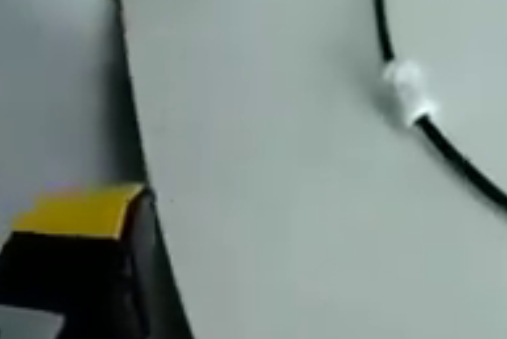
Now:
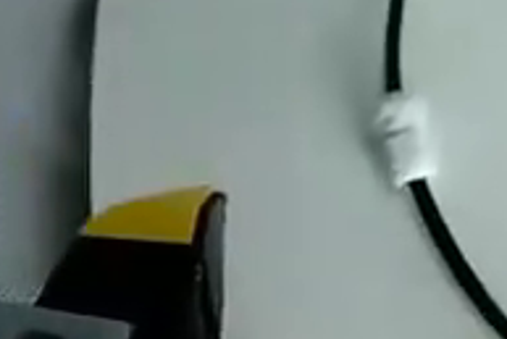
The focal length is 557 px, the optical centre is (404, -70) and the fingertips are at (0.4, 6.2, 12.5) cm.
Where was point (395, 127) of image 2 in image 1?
[396, 84]
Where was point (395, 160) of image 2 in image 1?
[402, 109]
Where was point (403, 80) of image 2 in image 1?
[395, 51]
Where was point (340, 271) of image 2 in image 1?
[375, 197]
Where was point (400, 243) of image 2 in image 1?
[416, 166]
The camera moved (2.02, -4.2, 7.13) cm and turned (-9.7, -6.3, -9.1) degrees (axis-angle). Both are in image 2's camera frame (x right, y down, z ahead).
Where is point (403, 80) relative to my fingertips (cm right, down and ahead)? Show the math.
In image 1: (395, 51)
Lens distortion: small
Without the rotation = (395, 51) rotated by (9.7, 6.3, 9.1) degrees = (445, -43)
Disparity in y = -43 - 80 = -123 px
Pixels from centre = -43 - (-70) = 27 px
Depth = (focal length * move down - pixels from centre * move ahead) / disparity = (557 * (-4.2) - 27 * 7.13) / (-123) = (-2339.4 - 192.51) / (-123) = -2531.91 / (-123) = 20.6 cm
Right of the camera ~ -0.1 cm
Down from the camera ~ 5.7 cm
From the fingertips = (right, down, depth) - fingertips = (-0.1, 5.7, 20.6) - (0.4, 6.2, 12.5) = (-0.5, -0.5, 8.1) cm
Would the fingertips close on that exact spot? no
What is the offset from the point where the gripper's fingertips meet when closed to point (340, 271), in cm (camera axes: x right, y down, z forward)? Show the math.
In image 1: (375, 197)
Lens distortion: too large to triangulate
Depth ~ 16.4 cm
Right of the camera ~ -2.2 cm
Down from the camera ~ 11.7 cm
From the fingertips = (right, down, depth) - fingertips = (-2.2, 11.7, 16.4) - (0.4, 6.2, 12.5) = (-2.6, 5.5, 3.9) cm
Would the fingertips close on that exact spot? no
